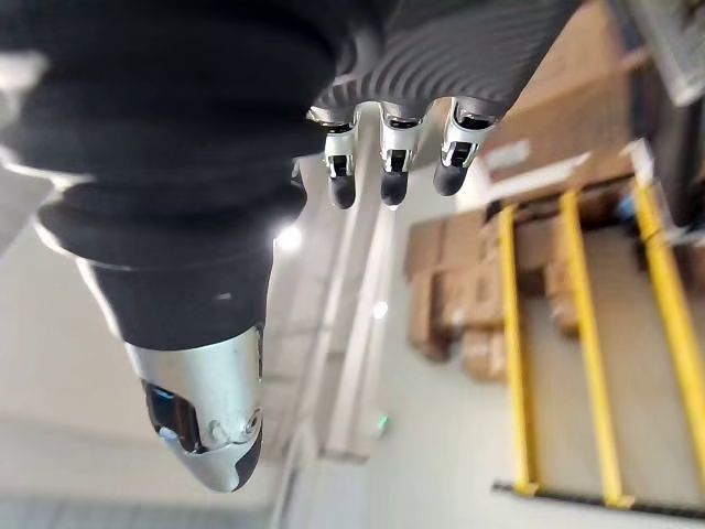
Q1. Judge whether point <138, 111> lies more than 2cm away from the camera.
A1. Yep.

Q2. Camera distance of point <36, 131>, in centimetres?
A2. 3.8

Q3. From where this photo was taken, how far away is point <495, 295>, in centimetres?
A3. 140.4

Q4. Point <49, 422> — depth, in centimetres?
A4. 133.6

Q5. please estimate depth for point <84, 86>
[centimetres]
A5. 3.5

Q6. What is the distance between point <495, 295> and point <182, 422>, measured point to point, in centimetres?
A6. 148.9

